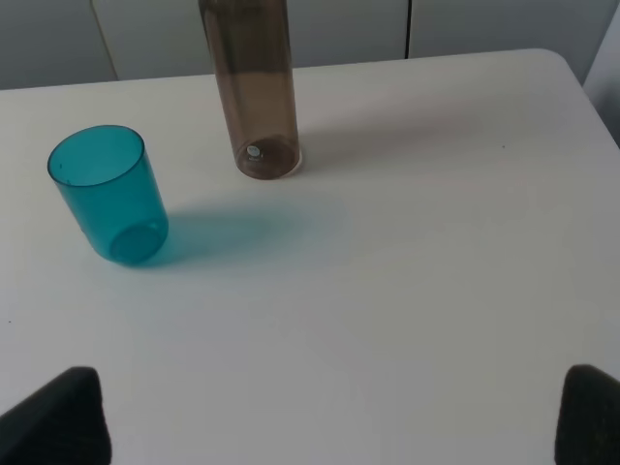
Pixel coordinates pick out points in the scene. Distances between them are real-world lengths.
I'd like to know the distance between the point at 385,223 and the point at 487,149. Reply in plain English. Just about 14 centimeters.
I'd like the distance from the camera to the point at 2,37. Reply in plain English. It's about 77 centimeters away.
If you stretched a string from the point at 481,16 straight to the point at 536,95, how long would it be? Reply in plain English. About 21 centimeters.
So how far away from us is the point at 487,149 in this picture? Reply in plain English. Maybe 57 centimeters.
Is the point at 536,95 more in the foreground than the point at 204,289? No.
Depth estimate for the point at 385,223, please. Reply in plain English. That's 51 centimeters.
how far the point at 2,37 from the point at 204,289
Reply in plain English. Estimated: 53 centimeters.
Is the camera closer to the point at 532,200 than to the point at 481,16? Yes.
